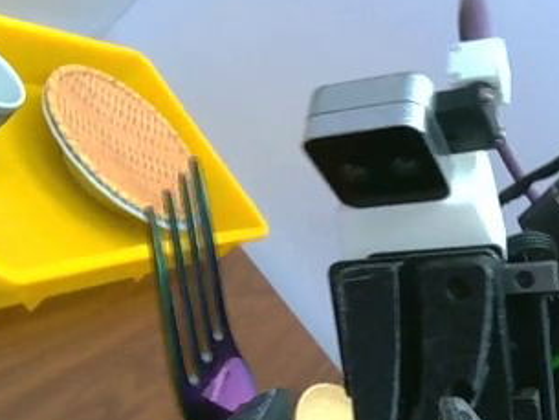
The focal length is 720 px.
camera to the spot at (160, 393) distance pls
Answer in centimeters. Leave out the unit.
58.0

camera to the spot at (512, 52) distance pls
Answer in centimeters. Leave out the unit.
75.5

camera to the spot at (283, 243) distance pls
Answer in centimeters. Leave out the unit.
88.4

